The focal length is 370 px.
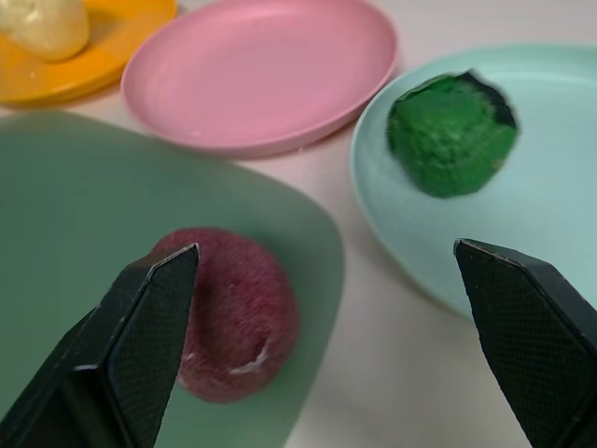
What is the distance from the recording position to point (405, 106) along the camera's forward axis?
0.181 m

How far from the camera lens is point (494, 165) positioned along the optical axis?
0.174 meters

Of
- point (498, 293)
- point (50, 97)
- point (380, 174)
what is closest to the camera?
point (498, 293)

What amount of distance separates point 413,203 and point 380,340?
71 millimetres

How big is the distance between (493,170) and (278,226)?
109mm

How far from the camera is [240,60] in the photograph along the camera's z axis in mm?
295

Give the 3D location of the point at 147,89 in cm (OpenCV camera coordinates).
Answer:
(-10.9, -10.0, 27.4)

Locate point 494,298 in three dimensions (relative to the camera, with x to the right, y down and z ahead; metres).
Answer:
(0.045, 0.017, 0.082)

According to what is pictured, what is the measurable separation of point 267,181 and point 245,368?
121 millimetres

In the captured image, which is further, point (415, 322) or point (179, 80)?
point (179, 80)

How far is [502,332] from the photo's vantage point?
7.9 centimetres

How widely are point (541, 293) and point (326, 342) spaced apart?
10.1 centimetres

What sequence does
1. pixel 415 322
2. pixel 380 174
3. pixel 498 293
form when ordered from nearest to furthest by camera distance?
1. pixel 498 293
2. pixel 415 322
3. pixel 380 174

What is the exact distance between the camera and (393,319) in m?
0.157

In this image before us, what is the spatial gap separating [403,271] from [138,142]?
0.194 metres

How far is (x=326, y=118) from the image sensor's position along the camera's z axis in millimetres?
230

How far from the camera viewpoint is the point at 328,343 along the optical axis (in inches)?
6.12

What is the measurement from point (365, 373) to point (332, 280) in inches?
1.71

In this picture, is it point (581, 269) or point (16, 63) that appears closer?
point (581, 269)

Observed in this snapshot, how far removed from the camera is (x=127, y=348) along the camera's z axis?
61mm

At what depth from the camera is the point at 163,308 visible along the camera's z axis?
0.077m

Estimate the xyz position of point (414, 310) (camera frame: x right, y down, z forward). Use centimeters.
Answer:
(5.2, 3.7, 15.7)

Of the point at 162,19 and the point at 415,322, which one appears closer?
the point at 415,322
